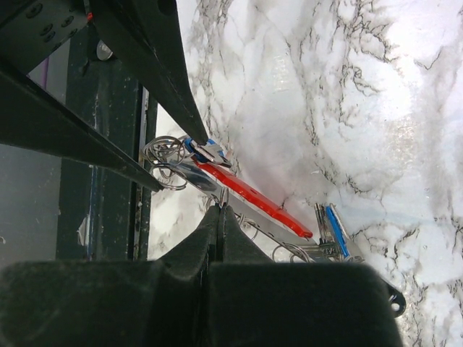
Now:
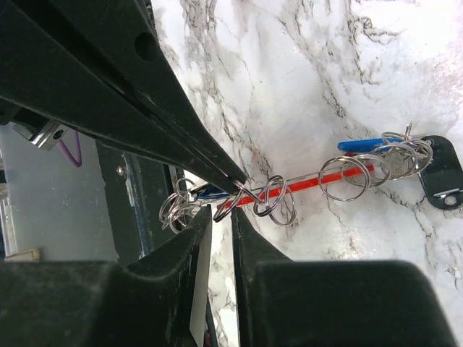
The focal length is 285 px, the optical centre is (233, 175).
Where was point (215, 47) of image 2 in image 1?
[220, 42]
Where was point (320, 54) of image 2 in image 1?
[312, 85]
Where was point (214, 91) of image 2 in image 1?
[207, 83]
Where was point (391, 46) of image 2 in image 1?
[371, 99]
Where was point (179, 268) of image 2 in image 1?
on the gripper
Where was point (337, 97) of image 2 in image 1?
[315, 127]
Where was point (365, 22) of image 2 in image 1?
[356, 72]
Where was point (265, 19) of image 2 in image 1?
[274, 35]
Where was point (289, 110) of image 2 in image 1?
[271, 124]
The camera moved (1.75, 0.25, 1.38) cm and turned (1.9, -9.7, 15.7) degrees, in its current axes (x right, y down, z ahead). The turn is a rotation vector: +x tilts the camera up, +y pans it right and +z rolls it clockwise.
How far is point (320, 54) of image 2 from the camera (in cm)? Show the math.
Same point in image 1: (312, 85)
Lens distortion: small
Without the rotation = (312, 85) rotated by (-1.9, 9.7, -15.7) degrees = (337, 65)
Parallax in x = 337 − 320 = 17 px
Pixels from centre = 337 − 233 = 104 px
Depth = (focal length × move right − pixels from centre × move ahead) / parallax = (285 × 1.75 − 104 × 1.38) / 17 = (498.75 − 143.52) / 17 = 355.23 / 17 = 20.9 cm
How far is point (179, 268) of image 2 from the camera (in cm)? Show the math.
Same point in image 1: it moves with the camera, so can't triangulate
Estimated depth ≈ 7.2 cm
